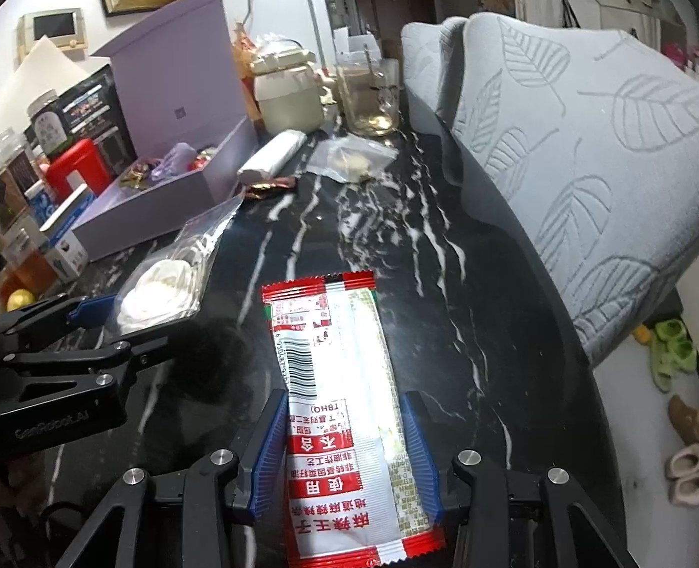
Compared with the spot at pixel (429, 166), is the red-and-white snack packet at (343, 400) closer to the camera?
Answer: yes
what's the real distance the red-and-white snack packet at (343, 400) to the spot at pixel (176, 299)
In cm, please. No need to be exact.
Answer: ~11cm
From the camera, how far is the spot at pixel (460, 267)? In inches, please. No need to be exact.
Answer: ~8in
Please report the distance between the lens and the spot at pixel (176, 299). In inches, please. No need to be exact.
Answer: ~6in
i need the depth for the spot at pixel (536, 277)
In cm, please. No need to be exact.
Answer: ~19cm
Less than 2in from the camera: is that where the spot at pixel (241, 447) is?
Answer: no
